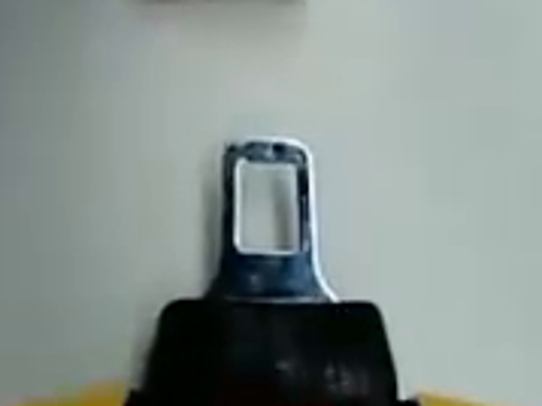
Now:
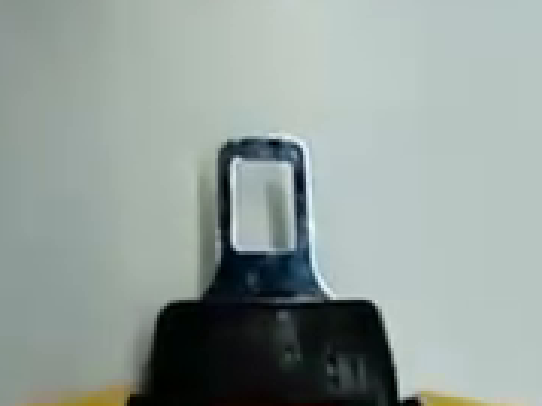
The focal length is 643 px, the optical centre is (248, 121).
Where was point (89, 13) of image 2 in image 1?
[82, 111]
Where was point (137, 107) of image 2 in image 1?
[141, 229]
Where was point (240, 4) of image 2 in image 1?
[253, 99]
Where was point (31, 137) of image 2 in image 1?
[24, 265]
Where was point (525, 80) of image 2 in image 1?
out of view
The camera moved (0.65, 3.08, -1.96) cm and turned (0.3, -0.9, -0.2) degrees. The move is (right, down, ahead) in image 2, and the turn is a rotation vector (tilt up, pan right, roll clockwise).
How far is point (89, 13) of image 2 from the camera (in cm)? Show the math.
Same point in image 1: (82, 111)
Lens distortion: too large to triangulate
Depth by eye: about 19.1 cm
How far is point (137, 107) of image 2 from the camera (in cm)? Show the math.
Same point in image 1: (141, 229)
Lens distortion: small
Without the rotation = (141, 229) rotated by (-0.3, 0.9, 0.2) degrees = (151, 232)
Parallax in y = 232 - 107 = 125 px
Pixels from centre = 232 - 121 = 111 px
Depth = (focal length * move down - pixels from centre * move ahead) / parallax = (643 * 3.08 - 111 * (-1.96)) / 125 = (1980.44 - (-217.56)) / 125 = 2198 / 125 = 17.6 cm
